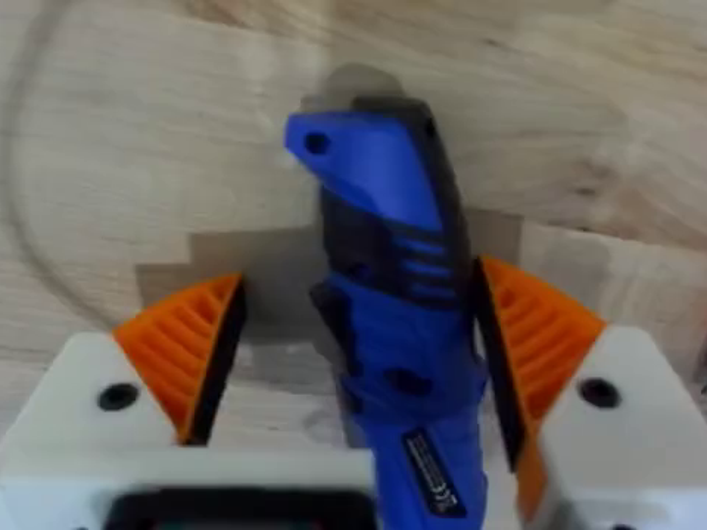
- Check whether the distance from the camera to point (290, 78) is below 200 mm. (Y/N)
- Y
- Given 300 mm, is point (229, 56) nearer the camera than that? (Y/N)
- Y
- From this vantage point, how far off is point (39, 195), in mm?
- 177 mm
- Work out how far point (613, 149) is from the camera's viewpoint. Answer in mm.
- 193 mm
